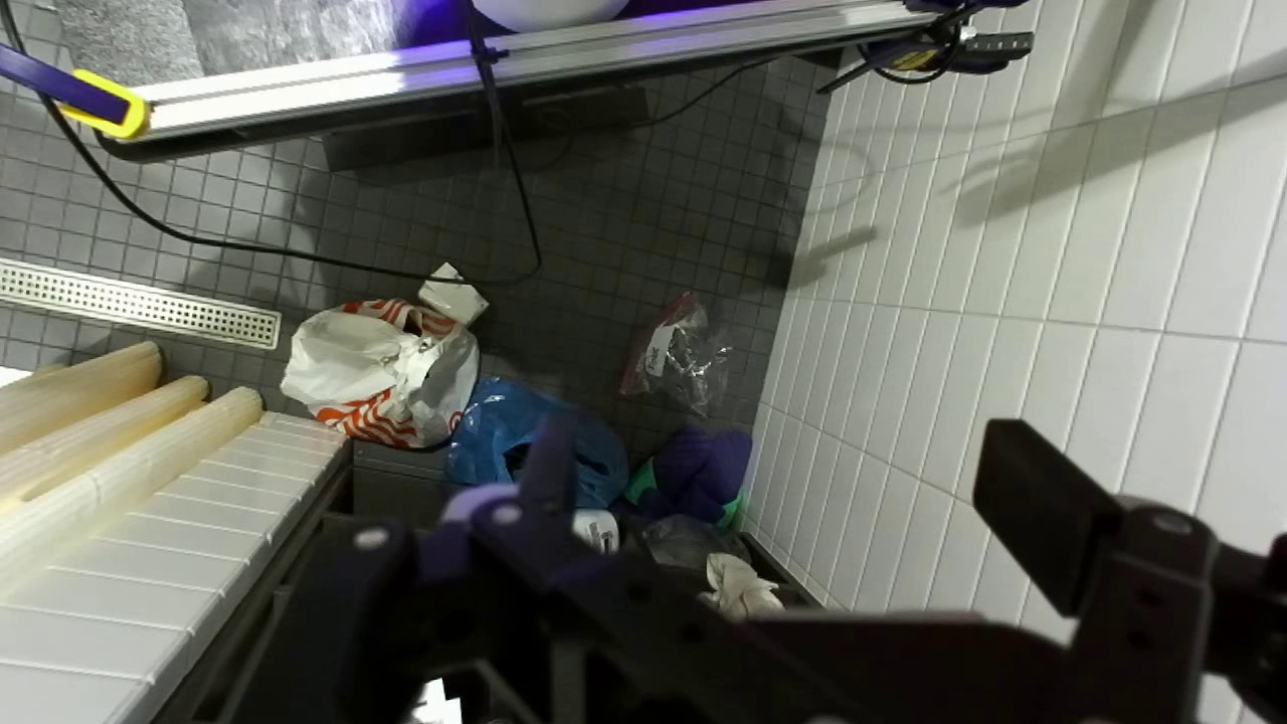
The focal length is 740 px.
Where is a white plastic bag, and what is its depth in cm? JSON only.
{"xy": [404, 385], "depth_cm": 109.9}
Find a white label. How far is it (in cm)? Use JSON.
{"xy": [659, 345], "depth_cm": 144.7}
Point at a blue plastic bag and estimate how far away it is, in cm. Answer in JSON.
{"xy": [507, 408], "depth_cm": 131.8}
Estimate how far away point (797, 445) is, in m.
1.374
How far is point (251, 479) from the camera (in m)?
1.024
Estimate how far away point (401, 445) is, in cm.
137.1
